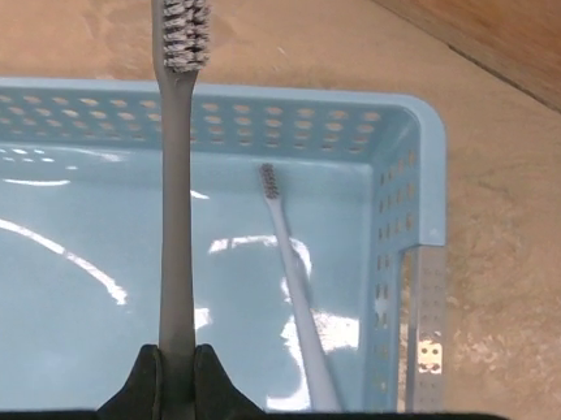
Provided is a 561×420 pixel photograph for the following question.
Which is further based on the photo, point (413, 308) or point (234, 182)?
point (234, 182)

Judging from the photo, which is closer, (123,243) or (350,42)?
(123,243)

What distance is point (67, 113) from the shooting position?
28.1 centimetres

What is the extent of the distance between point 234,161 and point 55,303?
0.439 ft

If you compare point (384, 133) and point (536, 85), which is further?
point (536, 85)

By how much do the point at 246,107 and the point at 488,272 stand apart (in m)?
0.164

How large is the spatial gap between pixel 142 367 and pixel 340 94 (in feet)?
0.578

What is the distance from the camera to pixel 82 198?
32.4 cm

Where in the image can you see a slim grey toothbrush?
(177,191)

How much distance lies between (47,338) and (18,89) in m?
0.144

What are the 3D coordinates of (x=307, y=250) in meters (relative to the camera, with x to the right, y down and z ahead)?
(0.014, 0.023, 0.323)

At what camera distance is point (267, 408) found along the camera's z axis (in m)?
0.308

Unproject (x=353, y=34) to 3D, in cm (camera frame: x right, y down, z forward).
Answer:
(4.2, -10.5, 34.9)

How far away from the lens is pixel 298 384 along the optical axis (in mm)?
311

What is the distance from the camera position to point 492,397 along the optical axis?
12.45 inches

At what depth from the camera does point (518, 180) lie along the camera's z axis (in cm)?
33.7

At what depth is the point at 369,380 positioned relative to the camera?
30.5 cm

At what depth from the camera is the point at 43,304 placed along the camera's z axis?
31.3 centimetres
